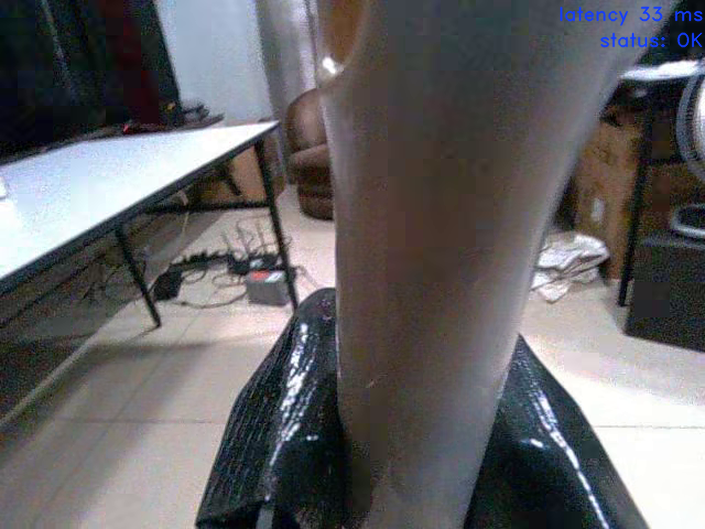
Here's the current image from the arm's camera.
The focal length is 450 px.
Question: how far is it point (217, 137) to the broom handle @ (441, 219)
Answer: approx. 43.1 in

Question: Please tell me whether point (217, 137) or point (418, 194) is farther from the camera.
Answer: point (217, 137)

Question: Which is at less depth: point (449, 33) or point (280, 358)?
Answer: point (449, 33)

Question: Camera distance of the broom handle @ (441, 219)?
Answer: approx. 1.9 in

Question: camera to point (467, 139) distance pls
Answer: approx. 1.8 in

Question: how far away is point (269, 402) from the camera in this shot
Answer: approx. 2.3 in

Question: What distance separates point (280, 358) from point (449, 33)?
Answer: approx. 1.9 in

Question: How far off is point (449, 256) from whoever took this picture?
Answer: approx. 2.0 in

